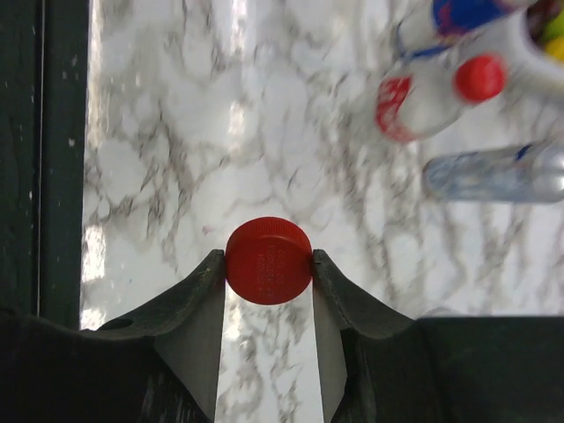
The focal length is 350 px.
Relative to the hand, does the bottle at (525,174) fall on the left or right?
right
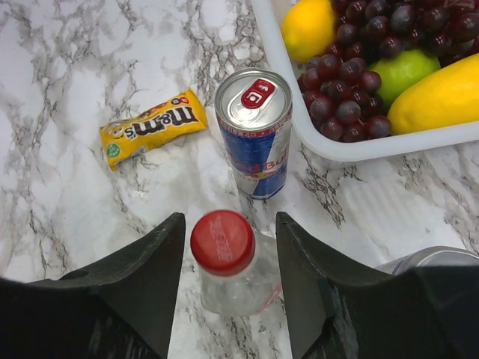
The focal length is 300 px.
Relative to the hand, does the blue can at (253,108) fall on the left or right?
right
